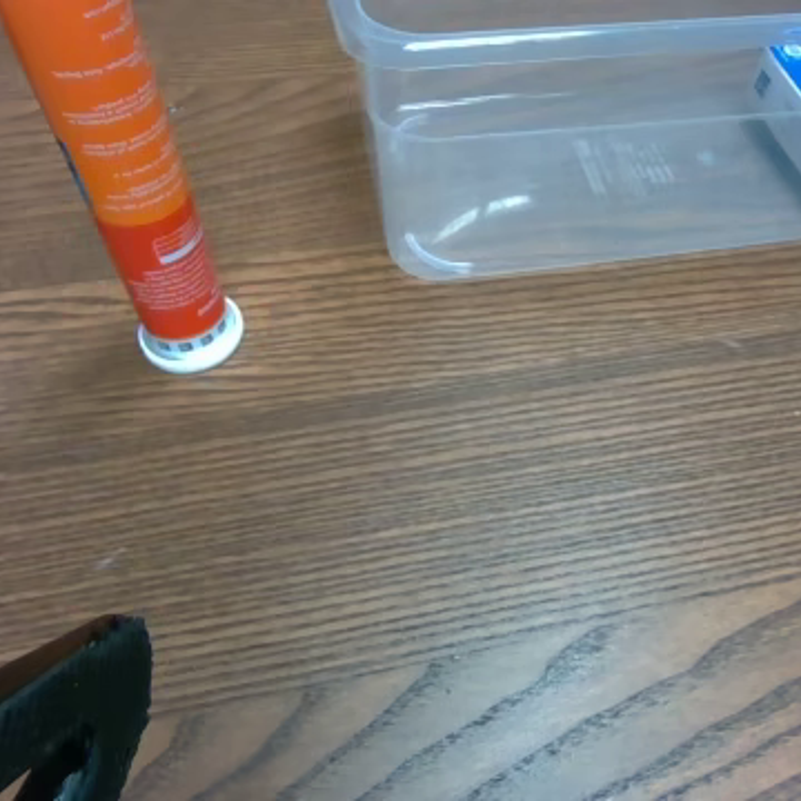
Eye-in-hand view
In this image, would the orange tube be right or left of the container at x=575, y=147?
1) right
2) left
2) left
The container at x=575, y=147 is fixed in place; which horizontal direction should the white cap at x=194, y=354 be shifted to reach it?
1) left
2) right
2) right
Picture-wise, does getting the white cap at x=194, y=354 to the container at x=575, y=147 require moving it down or up?
1) up
2) down
1) up
Hey, in this wrist-cam shot, is the orange tube down or up from the white cap at x=194, y=354?
1) up
2) down
1) up
If the robot picked up the container at x=575, y=147 and set it down at the orange tube, would the object move farther from the camera or closer to the camera?
1) closer
2) farther
1) closer
